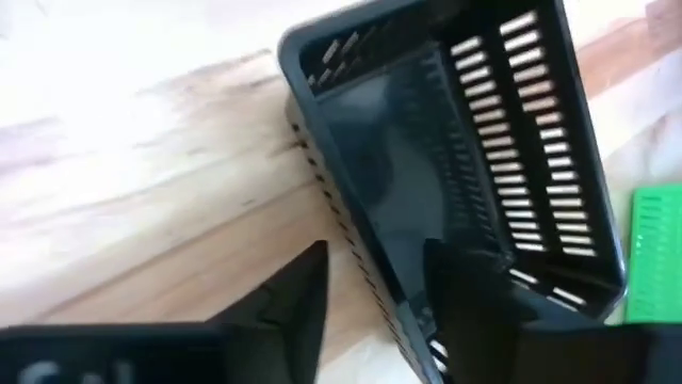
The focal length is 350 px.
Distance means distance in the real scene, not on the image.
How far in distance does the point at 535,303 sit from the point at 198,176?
109mm

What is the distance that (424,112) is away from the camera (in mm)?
163

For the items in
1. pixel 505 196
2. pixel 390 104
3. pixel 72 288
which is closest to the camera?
pixel 72 288

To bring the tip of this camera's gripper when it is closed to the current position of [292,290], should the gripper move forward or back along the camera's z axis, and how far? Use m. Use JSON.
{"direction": "back", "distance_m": 0.039}

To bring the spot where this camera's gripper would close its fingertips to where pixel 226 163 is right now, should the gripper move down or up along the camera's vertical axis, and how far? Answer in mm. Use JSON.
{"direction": "up", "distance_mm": 31}

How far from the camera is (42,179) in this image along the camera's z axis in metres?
0.10

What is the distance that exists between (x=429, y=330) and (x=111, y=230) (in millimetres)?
137

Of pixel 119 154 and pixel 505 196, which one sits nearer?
pixel 119 154

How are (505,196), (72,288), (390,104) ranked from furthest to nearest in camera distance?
(505,196)
(390,104)
(72,288)

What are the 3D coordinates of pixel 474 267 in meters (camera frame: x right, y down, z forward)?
(0.032, 0.017, 0.084)

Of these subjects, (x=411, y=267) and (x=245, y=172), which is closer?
(x=245, y=172)

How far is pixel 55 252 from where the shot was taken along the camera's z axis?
106 millimetres

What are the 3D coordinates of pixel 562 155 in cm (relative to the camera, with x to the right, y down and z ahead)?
(9.4, -1.8, 14.8)

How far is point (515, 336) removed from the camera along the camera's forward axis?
0.06 meters

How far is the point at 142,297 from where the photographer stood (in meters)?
0.12

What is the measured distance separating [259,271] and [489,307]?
9.3 cm

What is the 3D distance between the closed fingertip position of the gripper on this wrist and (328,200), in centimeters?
4.3

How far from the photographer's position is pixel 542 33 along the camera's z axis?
0.13 m

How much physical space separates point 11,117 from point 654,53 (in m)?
0.39

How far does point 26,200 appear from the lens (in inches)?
4.03

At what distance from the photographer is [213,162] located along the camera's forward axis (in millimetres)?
125

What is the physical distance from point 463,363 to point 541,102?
0.376 ft

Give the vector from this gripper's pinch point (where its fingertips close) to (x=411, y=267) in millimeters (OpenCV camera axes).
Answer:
(22, 15, 56)

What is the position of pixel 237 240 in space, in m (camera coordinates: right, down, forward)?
(-0.041, 0.017, 0.131)

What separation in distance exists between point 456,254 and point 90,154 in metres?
0.12

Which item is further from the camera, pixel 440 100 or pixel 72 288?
pixel 440 100

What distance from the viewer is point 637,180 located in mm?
266
